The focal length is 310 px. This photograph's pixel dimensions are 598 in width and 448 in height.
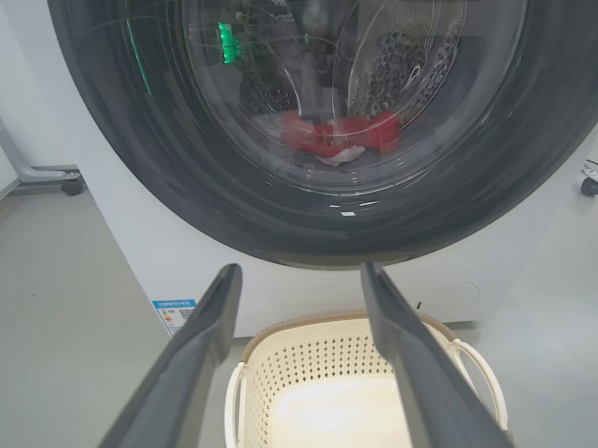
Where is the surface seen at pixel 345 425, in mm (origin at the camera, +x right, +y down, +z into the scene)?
(62, 270, 410)

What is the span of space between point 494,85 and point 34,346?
77.2cm

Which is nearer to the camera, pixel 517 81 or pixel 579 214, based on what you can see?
pixel 517 81

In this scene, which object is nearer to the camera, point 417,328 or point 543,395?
point 417,328

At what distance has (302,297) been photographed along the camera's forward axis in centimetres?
44.0

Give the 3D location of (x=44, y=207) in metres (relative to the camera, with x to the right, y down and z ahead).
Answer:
(-0.737, -0.047, 0.853)

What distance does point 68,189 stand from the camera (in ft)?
2.89

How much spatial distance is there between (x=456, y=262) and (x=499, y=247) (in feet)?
0.19

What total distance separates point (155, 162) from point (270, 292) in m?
0.24

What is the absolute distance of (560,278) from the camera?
0.62m

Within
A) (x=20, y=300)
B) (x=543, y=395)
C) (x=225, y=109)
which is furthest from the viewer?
(x=20, y=300)

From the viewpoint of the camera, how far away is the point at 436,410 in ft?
0.18

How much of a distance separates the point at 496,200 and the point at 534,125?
0.08m

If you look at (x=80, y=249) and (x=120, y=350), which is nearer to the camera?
(x=120, y=350)

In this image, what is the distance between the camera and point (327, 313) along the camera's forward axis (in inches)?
18.31

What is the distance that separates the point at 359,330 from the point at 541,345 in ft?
1.13

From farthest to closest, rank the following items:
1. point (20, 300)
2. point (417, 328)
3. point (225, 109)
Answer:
point (20, 300), point (225, 109), point (417, 328)

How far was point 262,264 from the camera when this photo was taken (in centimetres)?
39.5

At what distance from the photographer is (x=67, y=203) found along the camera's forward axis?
2.833 ft

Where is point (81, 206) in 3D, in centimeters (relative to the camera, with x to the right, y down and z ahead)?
(-61.7, -4.8, 84.7)

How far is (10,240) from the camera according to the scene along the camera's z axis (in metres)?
0.75

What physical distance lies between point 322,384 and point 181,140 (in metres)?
0.38

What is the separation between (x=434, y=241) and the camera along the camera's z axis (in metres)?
0.33
